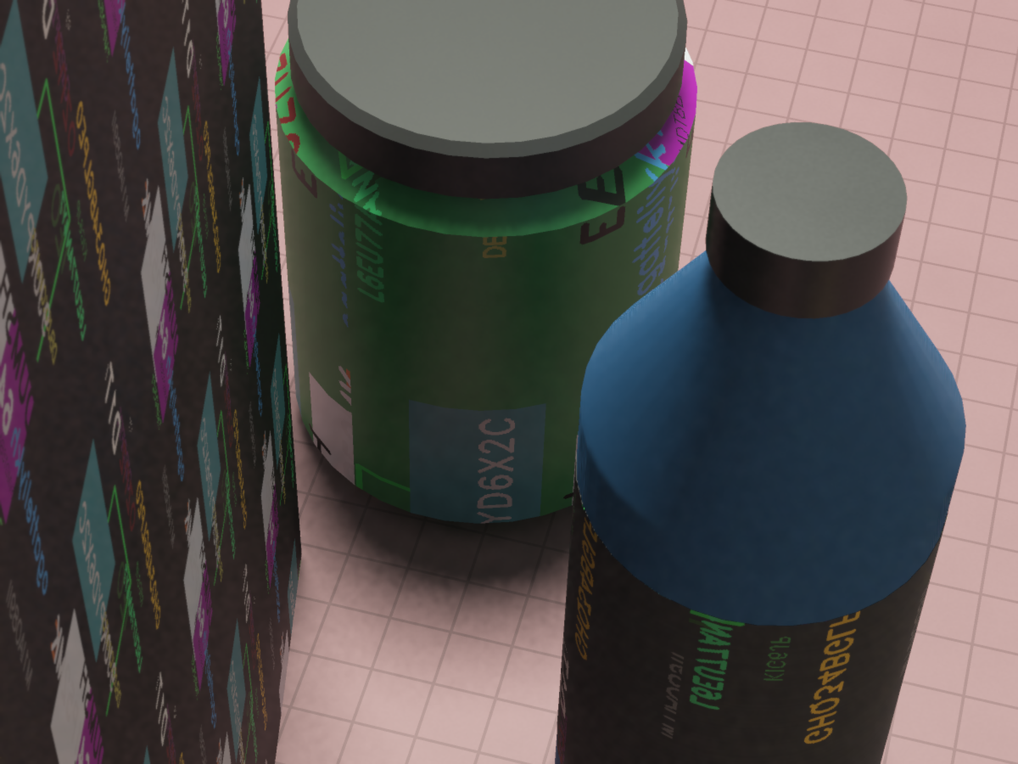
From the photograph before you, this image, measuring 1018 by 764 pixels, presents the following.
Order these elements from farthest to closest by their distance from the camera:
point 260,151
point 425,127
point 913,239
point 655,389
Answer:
point 913,239 → point 425,127 → point 260,151 → point 655,389

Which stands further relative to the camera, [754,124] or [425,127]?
[754,124]

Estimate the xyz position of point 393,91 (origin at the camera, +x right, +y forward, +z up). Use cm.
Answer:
(-2.2, 46.4, 5.6)

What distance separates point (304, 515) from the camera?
54.6 centimetres

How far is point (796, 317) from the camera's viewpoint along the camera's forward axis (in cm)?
37.1

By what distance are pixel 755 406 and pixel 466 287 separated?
0.361ft

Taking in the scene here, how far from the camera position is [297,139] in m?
0.48

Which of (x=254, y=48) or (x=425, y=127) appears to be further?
(x=425, y=127)

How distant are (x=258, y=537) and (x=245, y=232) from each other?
0.227 ft

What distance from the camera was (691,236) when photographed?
60.5cm

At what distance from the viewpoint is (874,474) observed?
389 millimetres

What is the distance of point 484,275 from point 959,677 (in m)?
0.14

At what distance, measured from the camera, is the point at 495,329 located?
0.49m

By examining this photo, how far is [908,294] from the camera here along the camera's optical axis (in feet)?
1.95

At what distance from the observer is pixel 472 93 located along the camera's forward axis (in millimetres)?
464

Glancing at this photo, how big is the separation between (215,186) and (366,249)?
111mm

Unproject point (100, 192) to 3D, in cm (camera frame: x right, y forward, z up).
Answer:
(-4.7, 27.6, 2.2)
